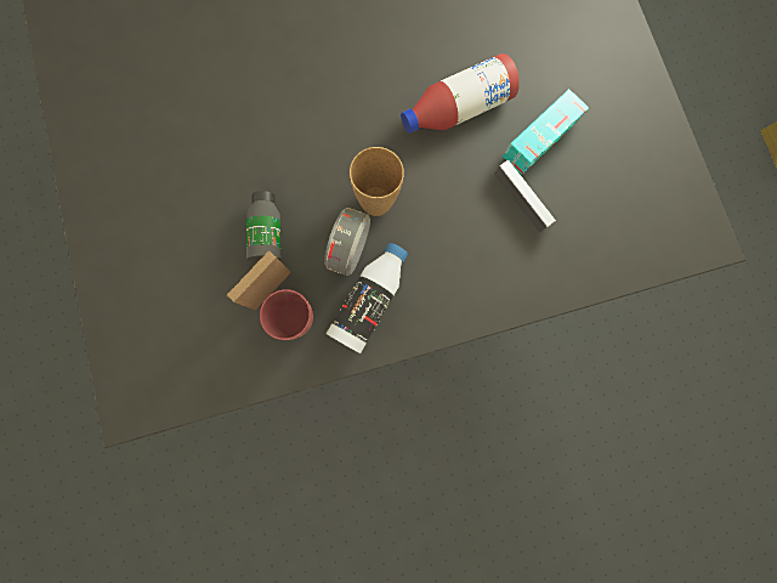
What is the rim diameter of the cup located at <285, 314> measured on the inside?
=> 6 cm
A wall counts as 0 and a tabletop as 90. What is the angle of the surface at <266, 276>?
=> 1 degree
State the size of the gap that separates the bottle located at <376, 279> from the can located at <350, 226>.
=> 1 cm
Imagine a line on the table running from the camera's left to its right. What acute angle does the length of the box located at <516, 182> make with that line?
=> 54 degrees
